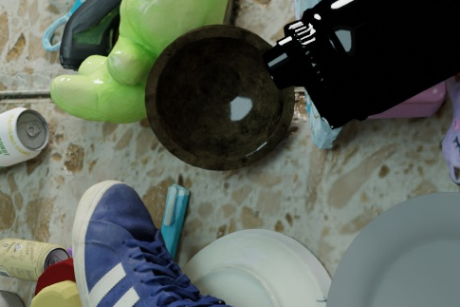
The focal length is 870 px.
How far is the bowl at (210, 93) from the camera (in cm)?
72.7
